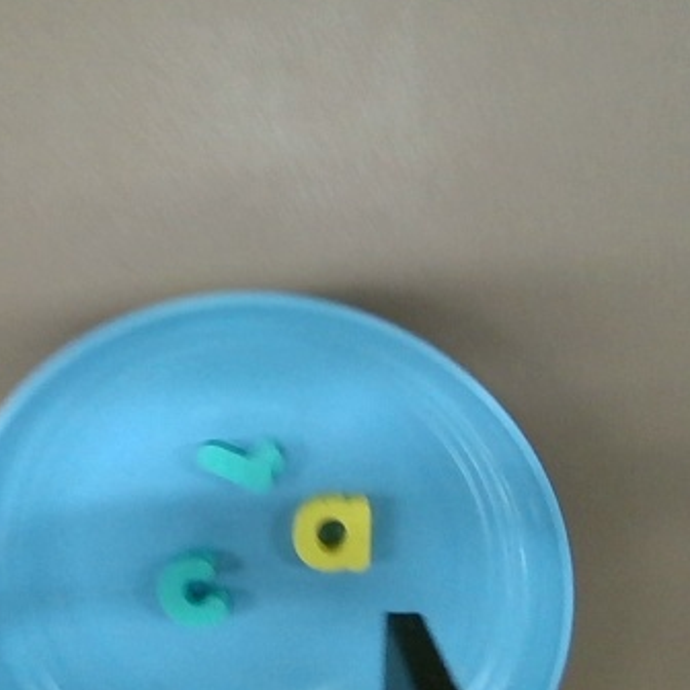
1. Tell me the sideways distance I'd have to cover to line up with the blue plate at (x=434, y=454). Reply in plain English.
7.3 cm to the right or so.
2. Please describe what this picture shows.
A round blue plate holding two teal letter-shaped pieces and one yellow letter-shaped piece rests on a plain brownish surface, with a dark gripper tip visible at the bottom edge.
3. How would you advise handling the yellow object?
Grasp it gently by its outer sides and lift it straight up, so that the neighbouring pieces are not disturbed.
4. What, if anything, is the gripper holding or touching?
Nothing that can be seen
